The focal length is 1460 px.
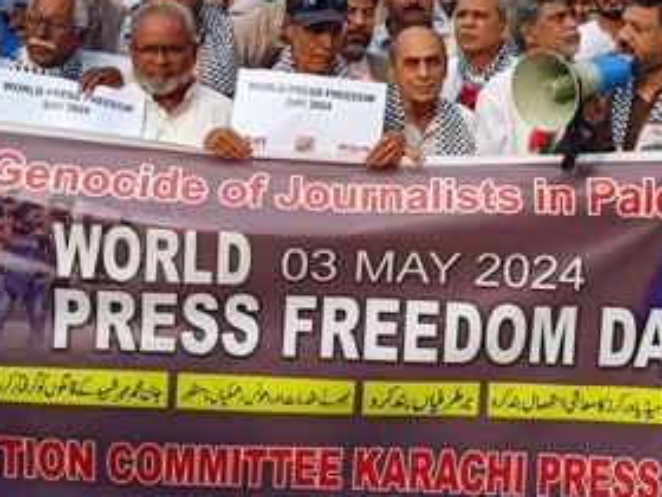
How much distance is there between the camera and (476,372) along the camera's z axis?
4.44 m

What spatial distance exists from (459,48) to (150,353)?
196 cm

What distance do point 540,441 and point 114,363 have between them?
1.30 meters

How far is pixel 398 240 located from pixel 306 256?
282mm

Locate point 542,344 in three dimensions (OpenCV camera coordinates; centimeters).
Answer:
(64, 29, 442)

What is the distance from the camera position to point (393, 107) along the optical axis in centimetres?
473

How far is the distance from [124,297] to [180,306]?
172mm

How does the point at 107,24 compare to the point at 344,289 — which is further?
the point at 107,24

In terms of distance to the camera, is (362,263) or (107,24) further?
(107,24)

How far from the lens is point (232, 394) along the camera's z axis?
4.48 meters

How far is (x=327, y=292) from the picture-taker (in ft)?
14.6

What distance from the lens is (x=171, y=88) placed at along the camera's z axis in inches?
186

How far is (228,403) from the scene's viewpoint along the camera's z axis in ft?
14.7

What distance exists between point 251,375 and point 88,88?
1.06 meters

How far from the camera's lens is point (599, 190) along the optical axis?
14.4 ft

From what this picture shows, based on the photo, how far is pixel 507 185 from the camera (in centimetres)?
441

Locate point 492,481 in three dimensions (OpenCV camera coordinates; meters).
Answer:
(0.49, 0.71, 4.45)

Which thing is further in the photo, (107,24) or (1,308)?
(107,24)

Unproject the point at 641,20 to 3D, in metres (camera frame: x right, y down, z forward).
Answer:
(1.00, -0.74, 4.62)

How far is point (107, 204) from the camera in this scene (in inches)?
176

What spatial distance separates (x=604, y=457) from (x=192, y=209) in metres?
1.46
